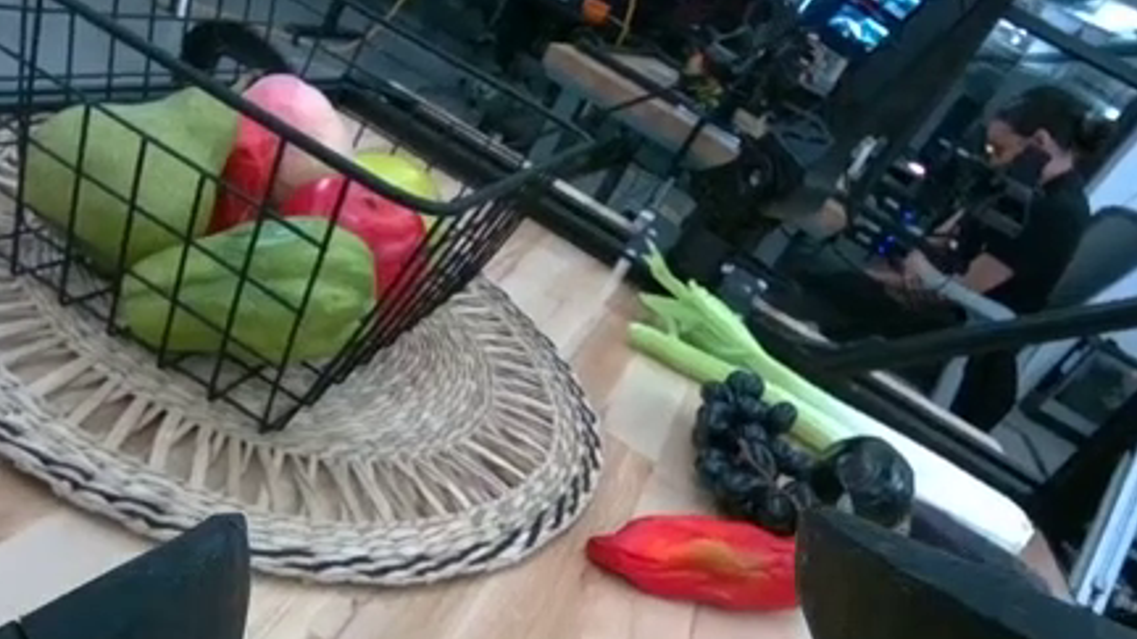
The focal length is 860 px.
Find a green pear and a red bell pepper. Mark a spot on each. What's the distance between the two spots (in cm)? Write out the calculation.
Green pear: pixel (182, 122), depth ≈ 36.5 cm
Red bell pepper: pixel (704, 561), depth ≈ 38.1 cm
Difference across the image ≈ 29.8 cm
Depth difference = 38.1 - 36.5 = 1.6 cm
Straight-line distance = √(difference across the image² + depth difference²) = √(29.8² + 1.6²) = 29.8 cm
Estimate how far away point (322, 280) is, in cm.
33.8
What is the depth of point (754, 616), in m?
0.411
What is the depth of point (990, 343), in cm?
69.2
